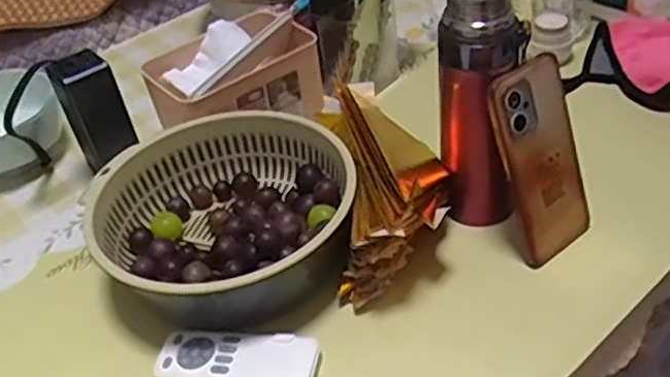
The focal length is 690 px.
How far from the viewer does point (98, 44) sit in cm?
140.7

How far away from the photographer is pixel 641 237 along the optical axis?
0.798 metres

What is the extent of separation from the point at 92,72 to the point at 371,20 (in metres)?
0.296

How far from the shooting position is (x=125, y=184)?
64.3cm

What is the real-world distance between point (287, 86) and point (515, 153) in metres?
0.287

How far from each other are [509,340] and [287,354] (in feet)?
0.597

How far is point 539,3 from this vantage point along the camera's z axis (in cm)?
86.3

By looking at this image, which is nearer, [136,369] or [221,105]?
[136,369]

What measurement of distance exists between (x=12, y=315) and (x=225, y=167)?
0.233 meters

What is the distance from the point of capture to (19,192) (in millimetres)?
756

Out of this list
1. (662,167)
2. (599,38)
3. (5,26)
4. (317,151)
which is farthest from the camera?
(5,26)

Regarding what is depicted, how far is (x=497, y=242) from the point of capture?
0.597 metres

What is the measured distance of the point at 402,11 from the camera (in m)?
0.909

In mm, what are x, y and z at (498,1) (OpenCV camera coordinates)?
(119, -136, 499)

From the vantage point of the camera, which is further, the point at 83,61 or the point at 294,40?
the point at 294,40

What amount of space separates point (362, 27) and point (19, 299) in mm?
439

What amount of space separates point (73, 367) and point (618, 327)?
0.434m

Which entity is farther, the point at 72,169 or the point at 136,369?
the point at 72,169

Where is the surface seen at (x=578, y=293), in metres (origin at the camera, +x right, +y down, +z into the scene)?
(0.205, 0.089, 0.574)

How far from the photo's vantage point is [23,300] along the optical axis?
637mm

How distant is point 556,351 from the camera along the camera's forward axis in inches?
22.11

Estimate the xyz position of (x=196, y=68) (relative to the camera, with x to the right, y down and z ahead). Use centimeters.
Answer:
(-15.2, -13.2, 77.2)

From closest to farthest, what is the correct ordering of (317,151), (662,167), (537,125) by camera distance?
(537,125) → (317,151) → (662,167)
